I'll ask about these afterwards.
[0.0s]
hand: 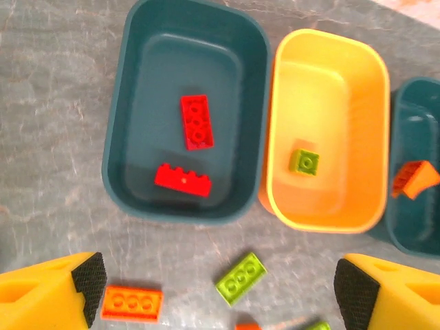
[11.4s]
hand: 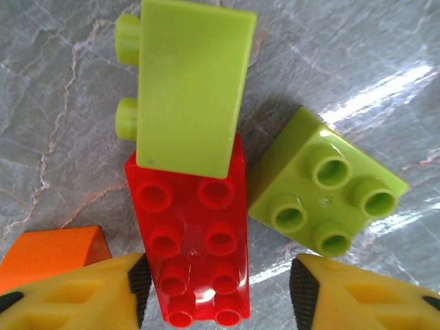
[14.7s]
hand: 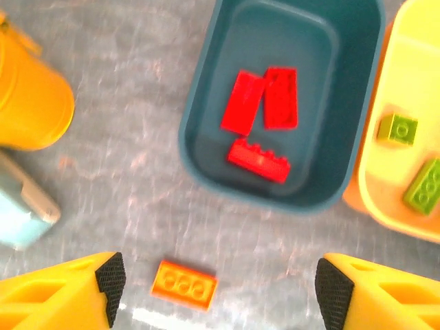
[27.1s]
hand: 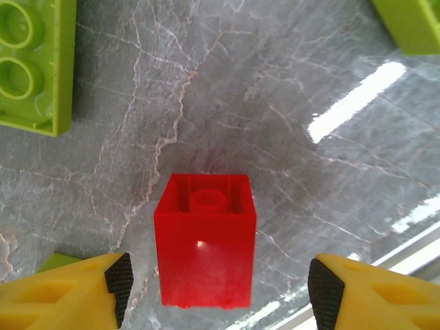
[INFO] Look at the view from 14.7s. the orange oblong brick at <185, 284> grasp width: 1.4 inches.
